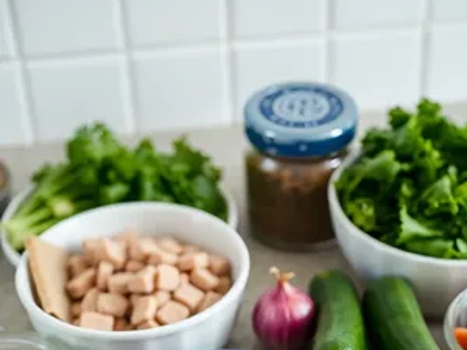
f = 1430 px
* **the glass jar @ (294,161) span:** 11.0 centimeters
